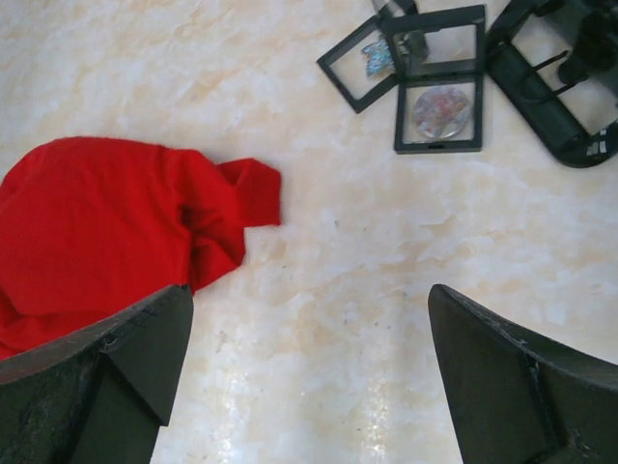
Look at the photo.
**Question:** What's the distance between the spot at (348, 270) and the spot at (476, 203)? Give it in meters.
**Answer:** 0.115 m

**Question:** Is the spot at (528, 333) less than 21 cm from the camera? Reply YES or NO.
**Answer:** YES

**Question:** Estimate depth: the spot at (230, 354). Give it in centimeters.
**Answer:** 36.8 cm

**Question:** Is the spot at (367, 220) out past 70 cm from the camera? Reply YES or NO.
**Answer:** NO

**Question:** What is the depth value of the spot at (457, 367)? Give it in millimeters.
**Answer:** 117 mm

